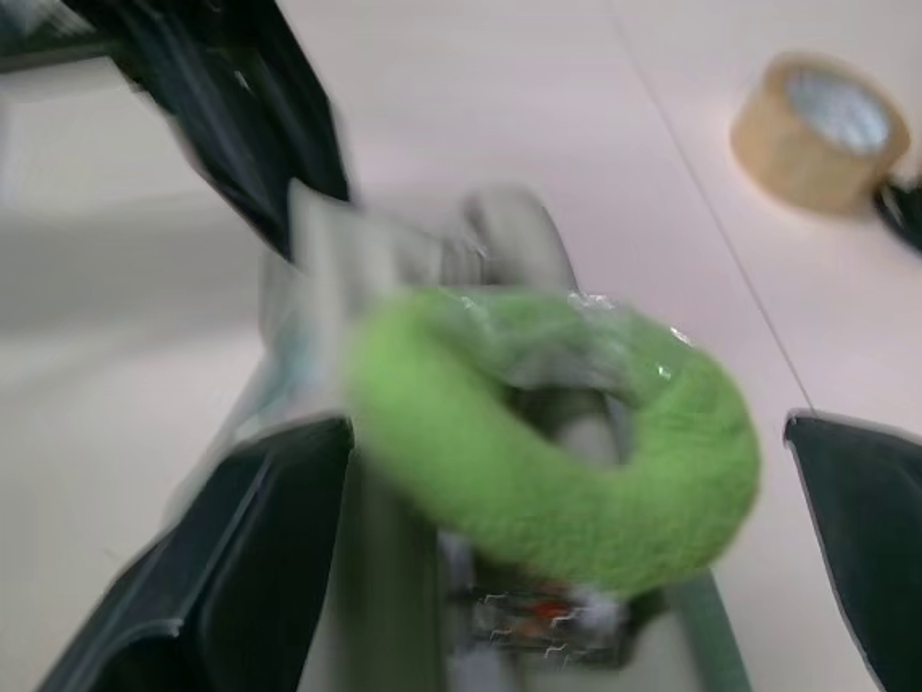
How far should the jaws open to grab the green plush keychain?
(A) 11.9 centimeters (B) 21.5 centimeters (C) 6.6 centimeters
-> (C) 6.6 centimeters
